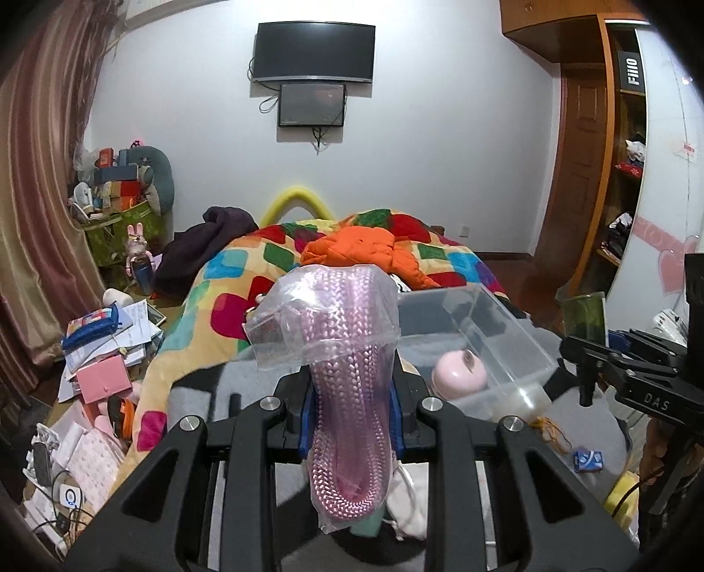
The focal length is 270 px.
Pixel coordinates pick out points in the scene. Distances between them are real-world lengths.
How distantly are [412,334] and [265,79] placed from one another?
1647mm

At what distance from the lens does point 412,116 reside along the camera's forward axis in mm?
1519

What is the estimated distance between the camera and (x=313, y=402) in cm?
8.8

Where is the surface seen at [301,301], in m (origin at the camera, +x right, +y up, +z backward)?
(-0.018, -0.006, -0.095)

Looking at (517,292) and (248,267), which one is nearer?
(248,267)

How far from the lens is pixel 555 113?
1512 mm

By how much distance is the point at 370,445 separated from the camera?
0.294 ft

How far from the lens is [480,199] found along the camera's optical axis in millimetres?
1924

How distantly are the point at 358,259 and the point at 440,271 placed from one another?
0.361m

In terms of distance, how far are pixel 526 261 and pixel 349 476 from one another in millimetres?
2838

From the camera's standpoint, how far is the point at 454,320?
1.180 feet

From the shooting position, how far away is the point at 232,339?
0.534m

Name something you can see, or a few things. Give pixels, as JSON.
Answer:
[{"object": "bagged pink braided rope", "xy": [348, 387]}]

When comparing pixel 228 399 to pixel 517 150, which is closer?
pixel 228 399

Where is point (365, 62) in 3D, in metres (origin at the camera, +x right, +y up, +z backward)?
(0.078, 1.357, -1.244)

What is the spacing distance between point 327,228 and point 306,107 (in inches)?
34.46

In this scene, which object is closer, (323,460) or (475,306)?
(323,460)

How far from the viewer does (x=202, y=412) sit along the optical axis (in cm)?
22.3
